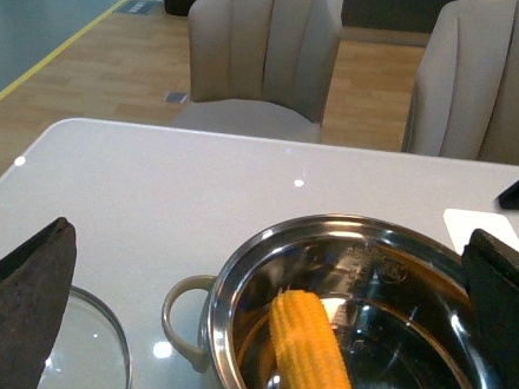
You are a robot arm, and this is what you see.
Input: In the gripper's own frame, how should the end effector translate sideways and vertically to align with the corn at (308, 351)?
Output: right by 52 millimetres and down by 233 millimetres
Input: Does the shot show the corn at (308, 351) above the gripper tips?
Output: no
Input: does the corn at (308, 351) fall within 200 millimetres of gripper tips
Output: no
